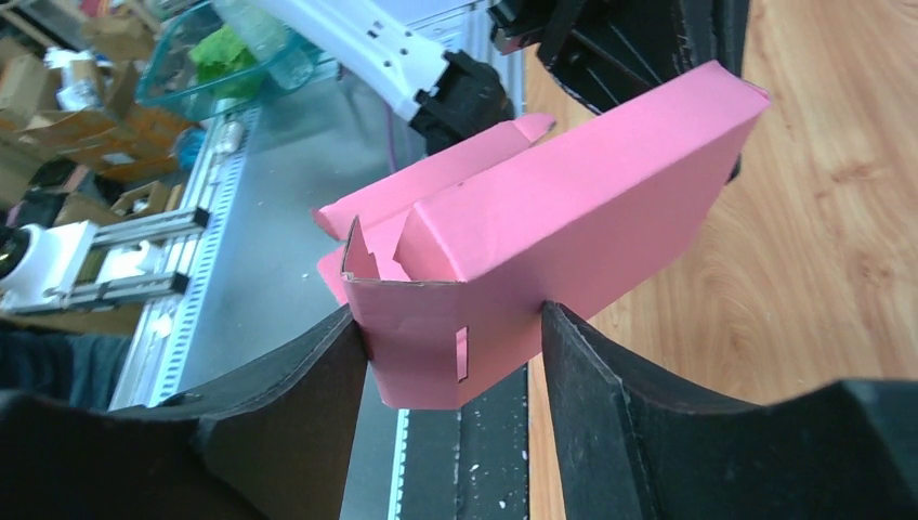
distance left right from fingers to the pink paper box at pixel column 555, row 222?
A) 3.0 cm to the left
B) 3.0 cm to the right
B
